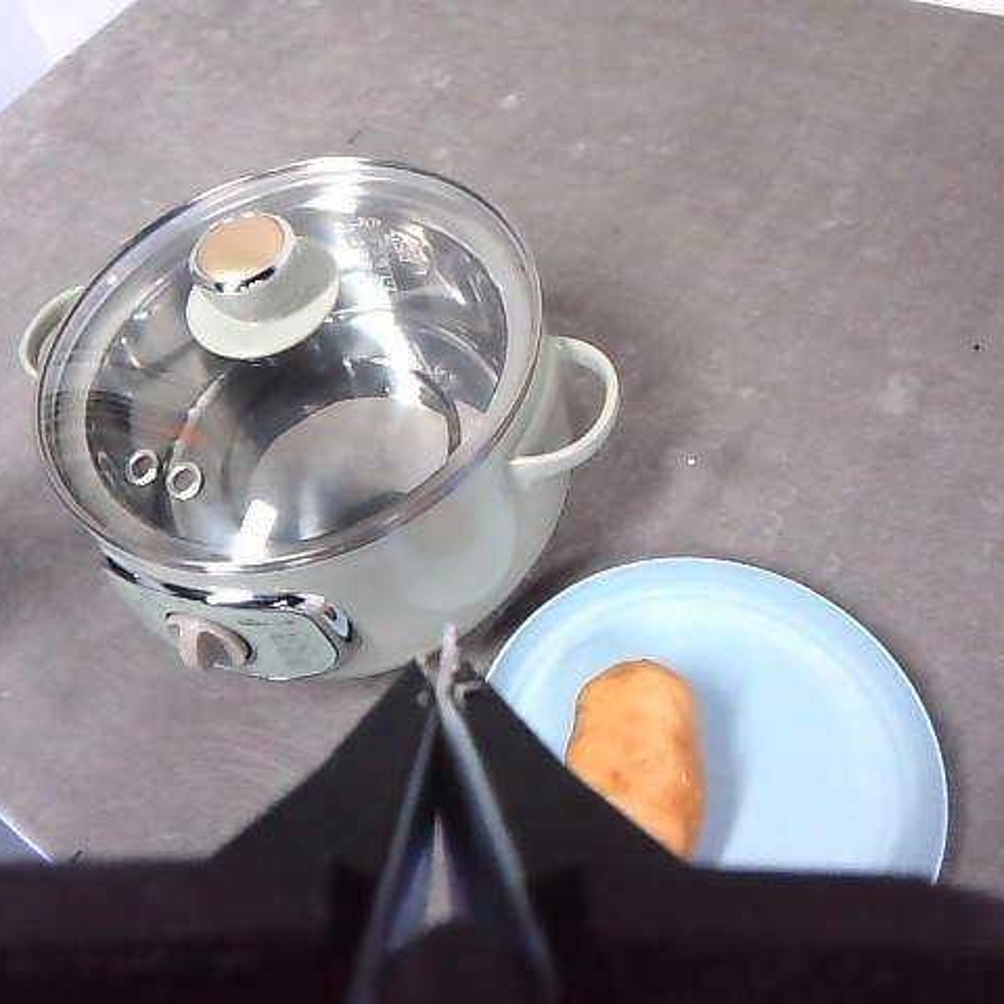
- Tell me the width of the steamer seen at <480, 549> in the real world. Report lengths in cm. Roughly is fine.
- 24 cm
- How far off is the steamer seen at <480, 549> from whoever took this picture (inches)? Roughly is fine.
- 17 in
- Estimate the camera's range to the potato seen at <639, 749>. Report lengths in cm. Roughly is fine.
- 39 cm
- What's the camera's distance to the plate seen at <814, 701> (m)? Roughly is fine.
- 0.43 m
